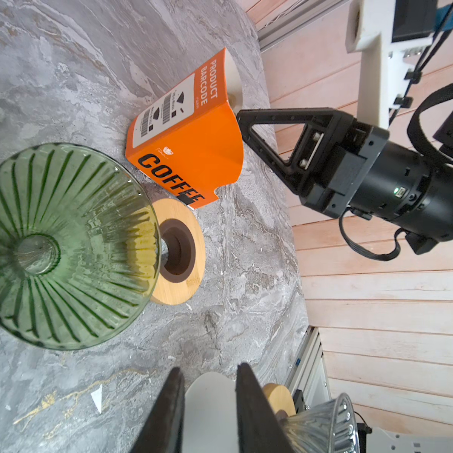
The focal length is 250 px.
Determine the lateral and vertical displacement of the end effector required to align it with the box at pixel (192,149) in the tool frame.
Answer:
Left 1.3 centimetres and up 4.8 centimetres
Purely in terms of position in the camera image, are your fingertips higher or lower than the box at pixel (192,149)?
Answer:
Lower
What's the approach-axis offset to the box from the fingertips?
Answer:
~17.6 centimetres
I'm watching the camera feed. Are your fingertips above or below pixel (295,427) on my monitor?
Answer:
Above
